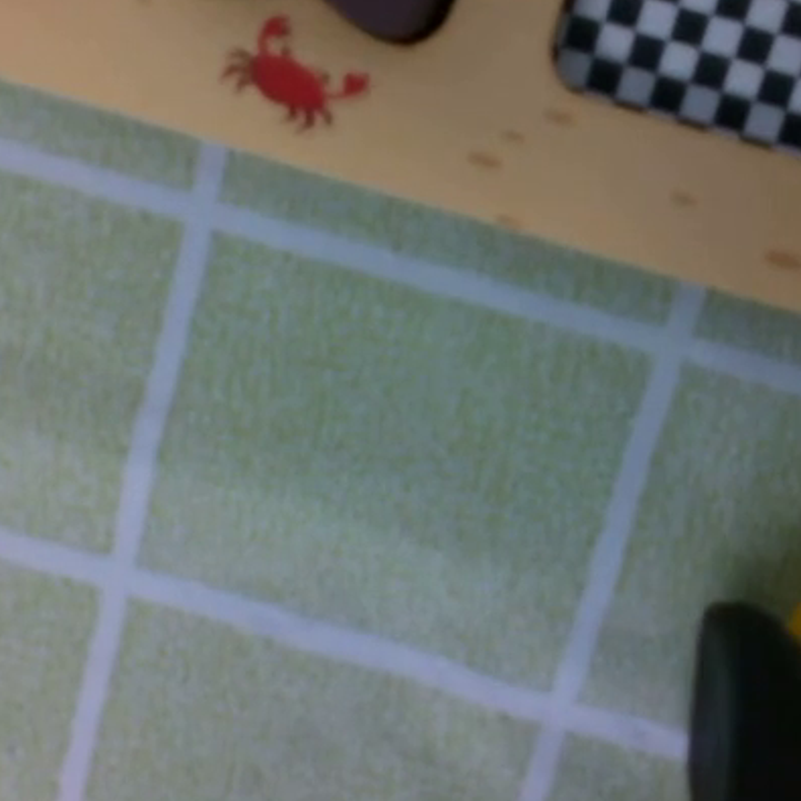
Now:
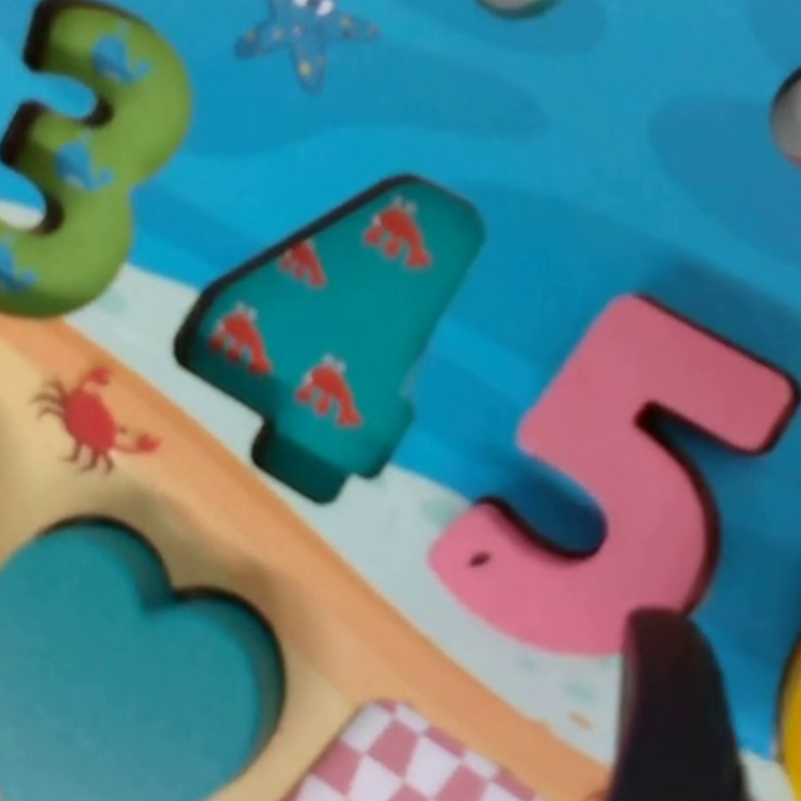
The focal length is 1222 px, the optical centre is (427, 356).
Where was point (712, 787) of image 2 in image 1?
on the gripper
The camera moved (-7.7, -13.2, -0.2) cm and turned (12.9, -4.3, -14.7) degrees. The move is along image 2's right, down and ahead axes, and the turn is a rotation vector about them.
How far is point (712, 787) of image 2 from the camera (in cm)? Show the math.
Same point in image 1: it moves with the camera, so can't triangulate
Depth ≈ 8.2 cm
